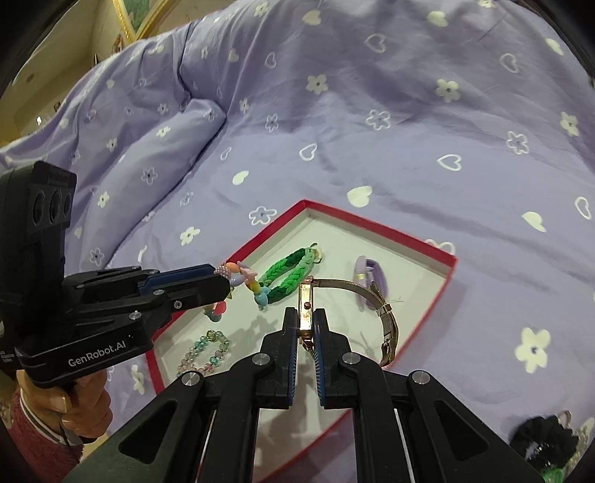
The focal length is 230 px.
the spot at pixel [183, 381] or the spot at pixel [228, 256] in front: The spot at pixel [183, 381].
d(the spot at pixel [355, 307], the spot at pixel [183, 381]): 16.7 centimetres.
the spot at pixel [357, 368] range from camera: 7.5 centimetres.
